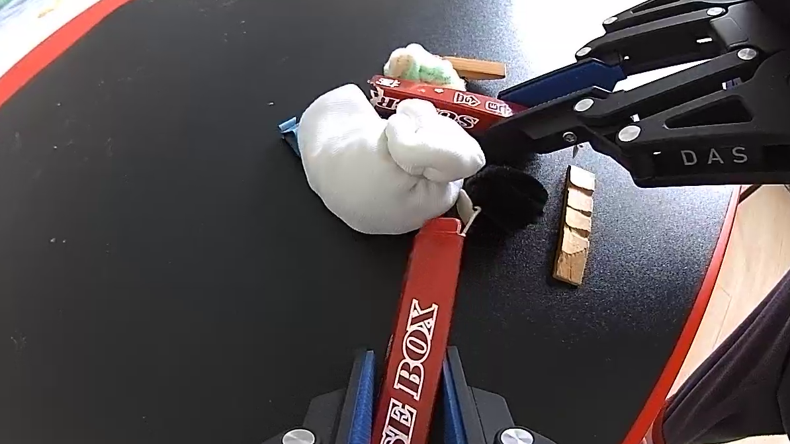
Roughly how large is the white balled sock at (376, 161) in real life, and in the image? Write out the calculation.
Physical size: about 5.0 cm
Endpoints: (335, 214), (423, 101)
Size in the image = sqrt((423 - 335)^2 + (214 - 101)^2) = 143 px
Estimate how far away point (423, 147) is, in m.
0.119
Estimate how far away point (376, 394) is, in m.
0.120
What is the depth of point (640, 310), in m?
0.144
